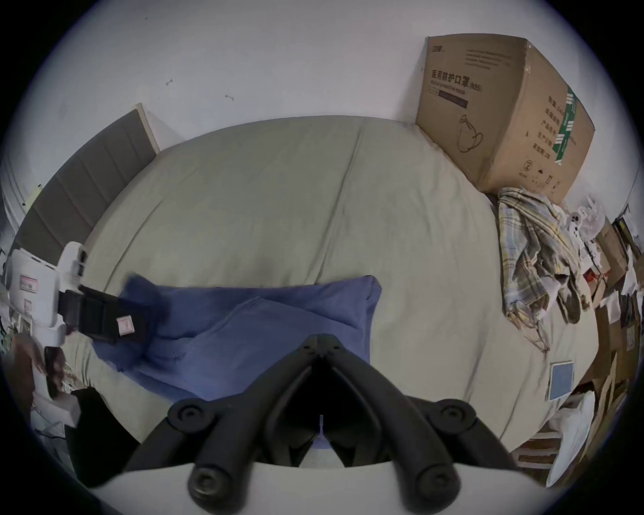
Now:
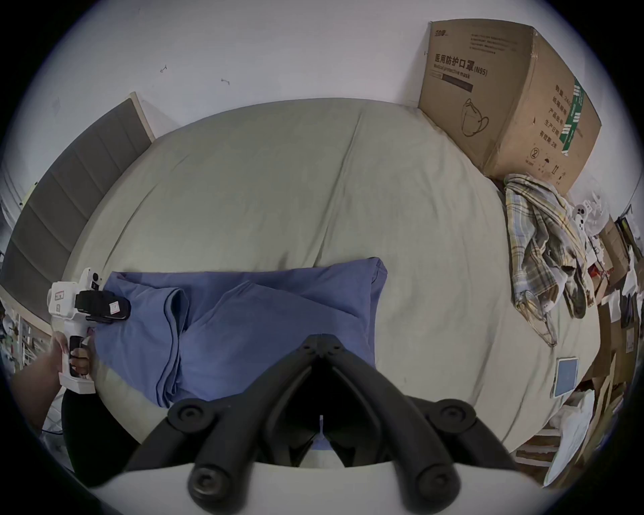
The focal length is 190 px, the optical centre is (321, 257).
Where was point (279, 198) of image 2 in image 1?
[283, 218]
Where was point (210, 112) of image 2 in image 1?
[215, 127]
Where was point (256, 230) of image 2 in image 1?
[261, 248]
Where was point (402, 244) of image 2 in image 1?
[397, 261]
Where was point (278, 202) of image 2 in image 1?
[282, 222]
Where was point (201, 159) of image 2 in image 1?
[206, 175]
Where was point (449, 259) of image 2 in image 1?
[441, 274]
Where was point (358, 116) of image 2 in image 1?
[357, 135]
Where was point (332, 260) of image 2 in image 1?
[331, 277]
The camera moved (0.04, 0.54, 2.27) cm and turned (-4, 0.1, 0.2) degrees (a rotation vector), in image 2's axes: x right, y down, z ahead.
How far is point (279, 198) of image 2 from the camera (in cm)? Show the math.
Same point in image 1: (283, 218)
Lens distortion: small
Corrected for the turn = (283, 218) rotated by (4, -0.1, -0.2) degrees = (282, 204)
Parallax in y = 204 - 198 = 6 px, too small to triangulate
Estimated depth ~ 29.6 cm
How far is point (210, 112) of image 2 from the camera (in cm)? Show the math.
Same point in image 1: (215, 127)
Lens distortion: too large to triangulate
Estimated depth ~ 69.4 cm
